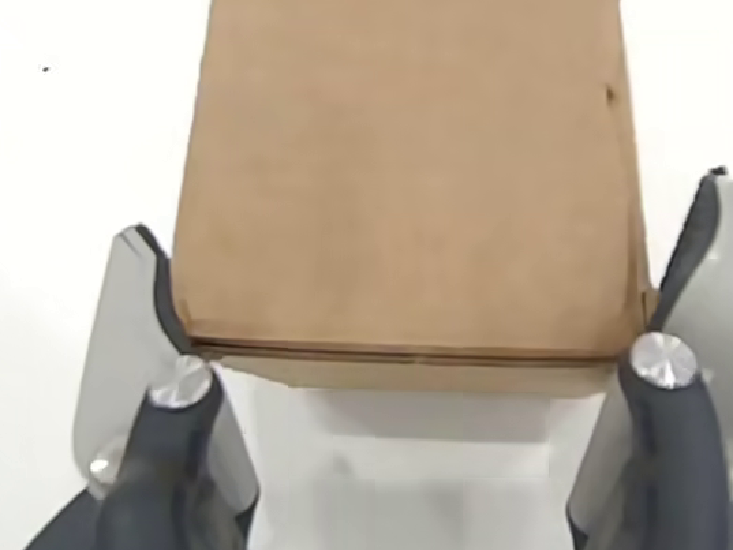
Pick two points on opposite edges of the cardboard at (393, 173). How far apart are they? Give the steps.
Real size ≈ 7.8 cm
Opposite edges: (183, 184), (635, 161)
Apparent size = √((635 - 183)² + (184 - 161)²) = 453 px
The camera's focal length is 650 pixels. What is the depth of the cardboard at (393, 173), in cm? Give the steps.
Distance from the camera = focal length × real size / apparent size = 650 × 7.8 / 453 = 11.2 cm
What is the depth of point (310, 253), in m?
0.107
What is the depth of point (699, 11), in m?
0.217
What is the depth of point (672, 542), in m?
0.066
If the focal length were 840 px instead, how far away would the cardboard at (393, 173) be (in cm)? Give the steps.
Distance from the camera = focal length × real size / apparent size = 840 × 7.8 / 453 = 14.5 cm
